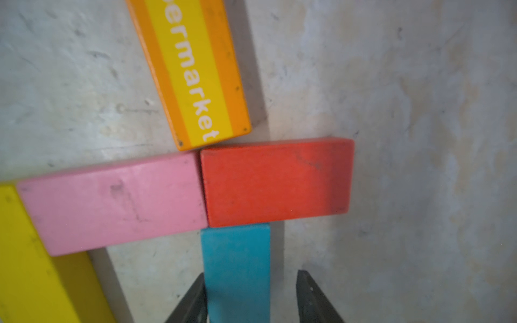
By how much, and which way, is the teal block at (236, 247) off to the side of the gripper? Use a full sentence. I need to move sideways to line up with the teal block at (236, 247), and the move is 0.008 m left.
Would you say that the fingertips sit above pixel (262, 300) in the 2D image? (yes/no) Yes.
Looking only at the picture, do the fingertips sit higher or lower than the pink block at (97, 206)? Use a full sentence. The fingertips are lower in the picture.
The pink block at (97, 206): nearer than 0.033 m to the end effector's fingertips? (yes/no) No
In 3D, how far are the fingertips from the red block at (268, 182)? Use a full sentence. From the end effector fingertips to the red block at (268, 182) it is 0.053 m.
